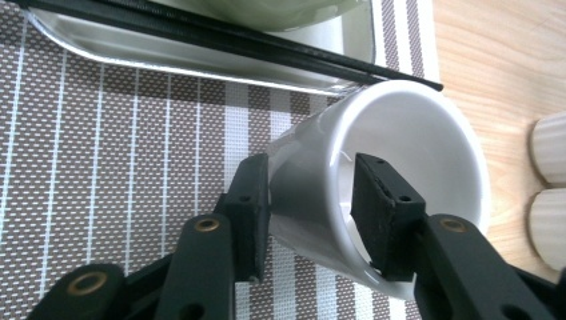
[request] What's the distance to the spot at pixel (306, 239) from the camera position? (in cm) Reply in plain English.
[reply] Seen from the camera, the spot at pixel (306, 239) lies at a depth of 9.8 cm.
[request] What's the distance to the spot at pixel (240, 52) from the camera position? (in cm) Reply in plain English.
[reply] From where the picture was taken, the spot at pixel (240, 52) is about 11.9 cm away.
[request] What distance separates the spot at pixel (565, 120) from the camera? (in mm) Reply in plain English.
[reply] Relative to the camera, the spot at pixel (565, 120) sits at a depth of 220 mm.
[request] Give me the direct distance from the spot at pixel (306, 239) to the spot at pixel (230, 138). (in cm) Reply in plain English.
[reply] The actual distance between the spot at pixel (306, 239) and the spot at pixel (230, 138) is close to 6.1 cm.
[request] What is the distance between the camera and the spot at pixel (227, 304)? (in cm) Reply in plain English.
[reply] The range from the camera to the spot at pixel (227, 304) is 4.7 cm.
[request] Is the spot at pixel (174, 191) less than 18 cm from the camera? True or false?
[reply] true
